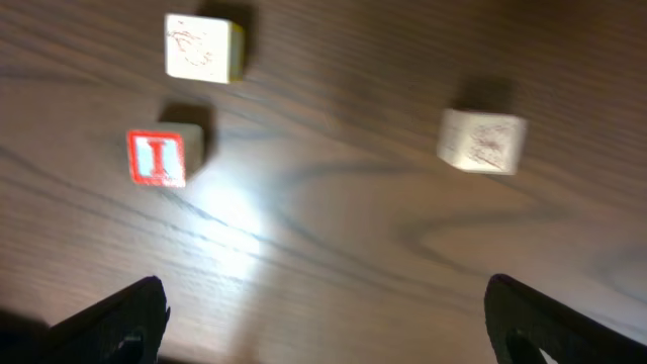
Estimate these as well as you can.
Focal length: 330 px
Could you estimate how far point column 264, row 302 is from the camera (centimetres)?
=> Estimated at 24.2 cm.
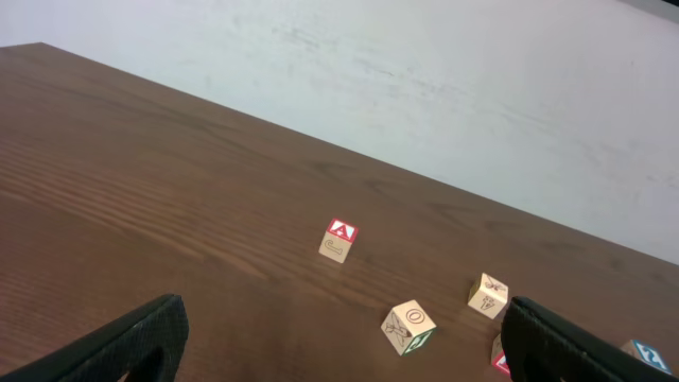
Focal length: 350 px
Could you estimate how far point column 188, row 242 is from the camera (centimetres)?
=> Estimated at 32.5 cm.
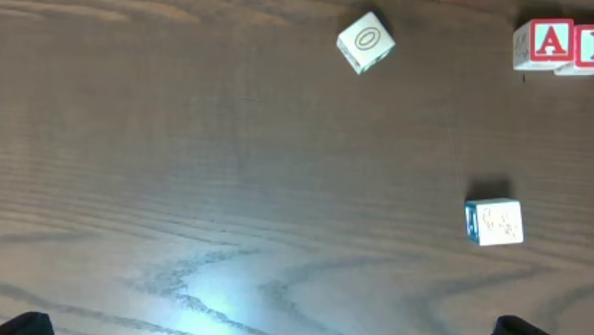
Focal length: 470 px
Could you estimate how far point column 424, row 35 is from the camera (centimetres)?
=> Estimated at 37.3 cm.
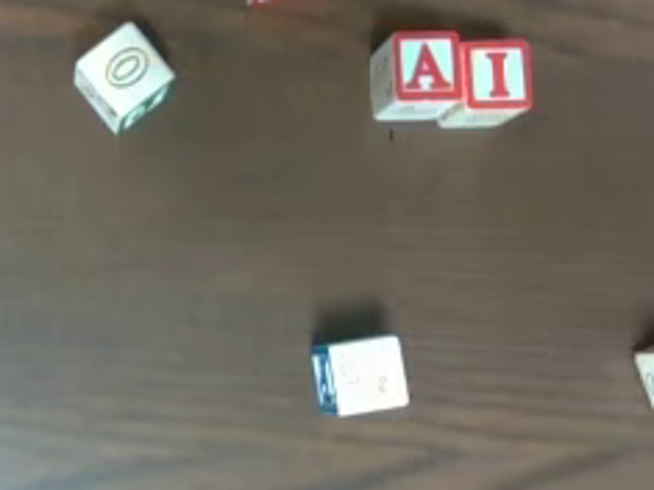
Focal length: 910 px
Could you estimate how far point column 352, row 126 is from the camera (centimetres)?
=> Estimated at 43.3 cm.
